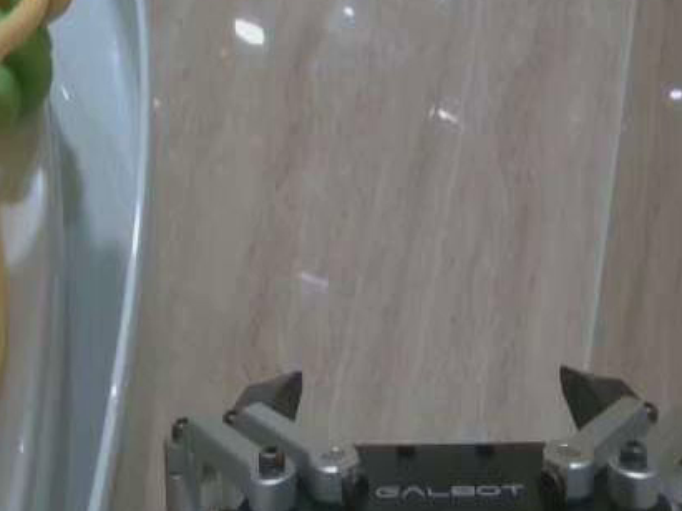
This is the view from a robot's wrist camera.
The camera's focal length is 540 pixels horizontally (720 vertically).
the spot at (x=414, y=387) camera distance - 47.3 centimetres.
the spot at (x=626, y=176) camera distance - 48.3 centimetres.
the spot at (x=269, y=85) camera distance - 47.2 centimetres.
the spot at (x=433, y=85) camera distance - 48.9 centimetres.
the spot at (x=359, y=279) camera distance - 47.3 centimetres.
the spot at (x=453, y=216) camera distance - 48.6 centimetres.
